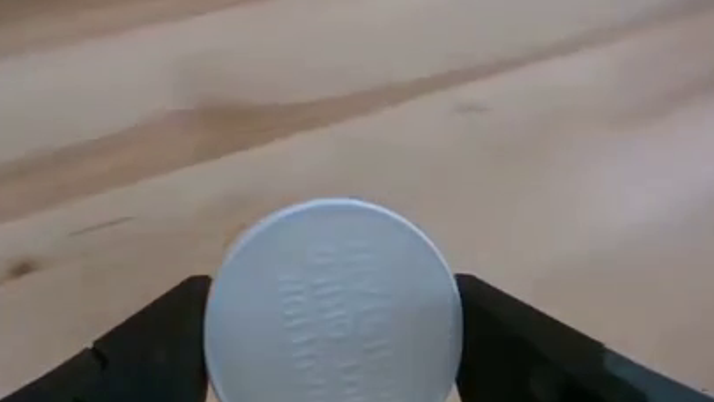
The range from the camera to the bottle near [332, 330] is 9 cm.
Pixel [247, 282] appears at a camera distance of 9 cm.
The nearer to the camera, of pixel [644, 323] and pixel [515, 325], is pixel [515, 325].
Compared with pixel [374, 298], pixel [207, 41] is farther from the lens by 12 cm.
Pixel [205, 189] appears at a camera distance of 21 cm.
